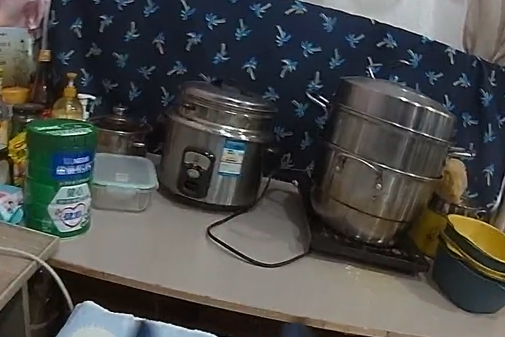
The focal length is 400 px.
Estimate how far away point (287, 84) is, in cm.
102.7
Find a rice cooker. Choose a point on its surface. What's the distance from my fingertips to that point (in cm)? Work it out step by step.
Where the fingertips would meet: pixel (218, 327), depth ~ 13.1 cm
Rice cooker: pixel (219, 127), depth ~ 81.3 cm
Forward = object depth - fingertip depth = 81.3 - 13.1 = 68.2 cm
Right of the fingertips ~ 0.1 cm
Down from the fingertips ~ -23.0 cm
Distance = sqrt(forward**2 + right**2 + down**2) = sqrt(68.2**2 + 0.1**2 + (-23.0)**2) = 72.0 cm
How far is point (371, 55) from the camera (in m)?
0.963
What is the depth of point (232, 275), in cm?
67.6
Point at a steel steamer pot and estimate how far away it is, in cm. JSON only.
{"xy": [387, 141], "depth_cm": 70.6}
